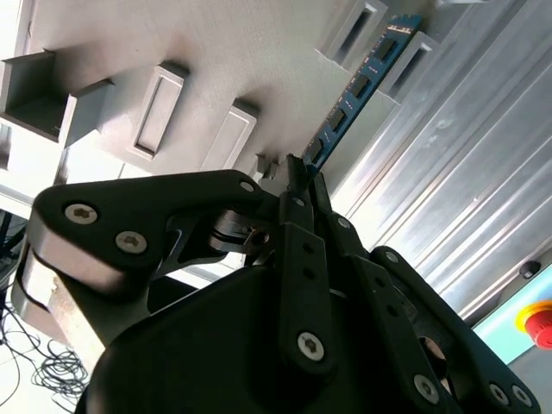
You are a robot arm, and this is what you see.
Prompt: With y measured downward from the top of the image, whose center has the higher y number, the red button near 537,327 or the grey holder block near 166,86? Answer in JSON.
Response: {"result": "the red button"}

Prompt: If a tool must reach the red button near 537,327 from the side facing the grey holder block near 166,86, is that left or right, from the camera's view? Answer in JSON.
Response: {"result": "left"}

Prompt: Suppose the red button near 537,327 stays put and the grey holder block near 166,86 is blown away from it. Would the grey holder block near 166,86 drift to the right in the photo? Answer in JSON.
Response: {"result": "no"}

